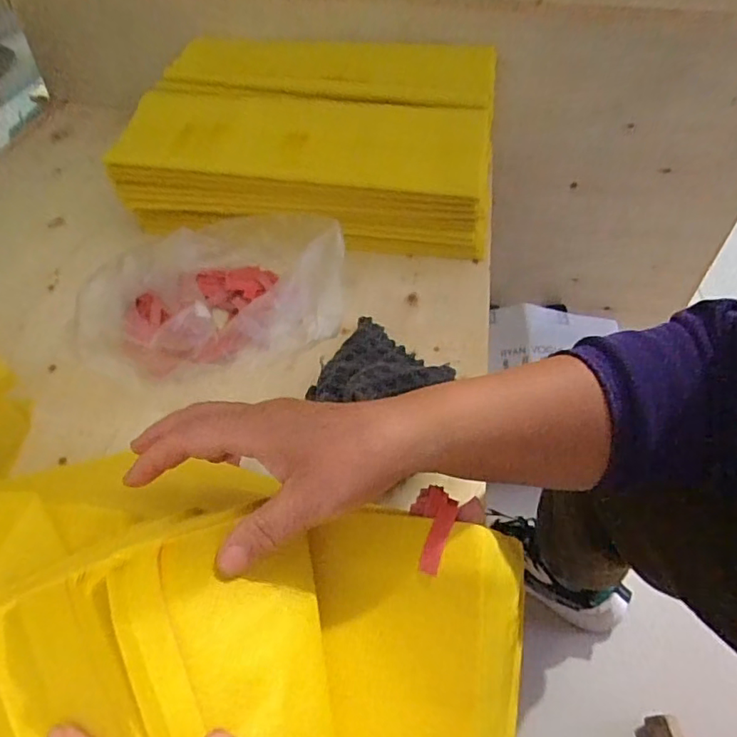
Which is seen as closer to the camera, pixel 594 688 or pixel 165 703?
pixel 165 703

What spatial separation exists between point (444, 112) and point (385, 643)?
49.9 cm

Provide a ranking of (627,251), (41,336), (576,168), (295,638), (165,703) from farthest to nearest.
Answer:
(627,251) > (576,168) > (41,336) > (295,638) > (165,703)

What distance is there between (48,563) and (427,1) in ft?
2.253

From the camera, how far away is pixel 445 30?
0.686 meters

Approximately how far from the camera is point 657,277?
872 millimetres

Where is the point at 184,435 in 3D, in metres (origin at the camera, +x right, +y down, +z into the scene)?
(-0.094, 0.034, 0.281)

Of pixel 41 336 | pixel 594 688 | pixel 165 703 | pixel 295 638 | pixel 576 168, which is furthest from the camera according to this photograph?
pixel 576 168

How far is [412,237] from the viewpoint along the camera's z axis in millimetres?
554

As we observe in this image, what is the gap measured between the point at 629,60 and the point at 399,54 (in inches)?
11.47

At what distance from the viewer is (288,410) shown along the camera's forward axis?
0.916 feet

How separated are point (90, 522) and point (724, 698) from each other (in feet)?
2.423

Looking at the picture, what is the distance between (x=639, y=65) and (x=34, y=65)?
826mm

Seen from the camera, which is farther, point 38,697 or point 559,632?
point 559,632

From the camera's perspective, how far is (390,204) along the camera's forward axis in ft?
1.739

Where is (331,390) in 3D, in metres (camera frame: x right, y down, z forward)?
(-0.028, 0.017, 0.424)

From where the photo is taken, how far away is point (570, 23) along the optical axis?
2.181 feet

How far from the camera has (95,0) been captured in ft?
2.351

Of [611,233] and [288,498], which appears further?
[611,233]

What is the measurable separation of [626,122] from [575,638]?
0.677 metres

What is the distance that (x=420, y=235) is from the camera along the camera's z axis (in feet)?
1.814

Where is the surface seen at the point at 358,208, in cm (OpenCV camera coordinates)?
(-1.0, -15.5, 53.5)

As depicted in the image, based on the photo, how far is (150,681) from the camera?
0.693ft
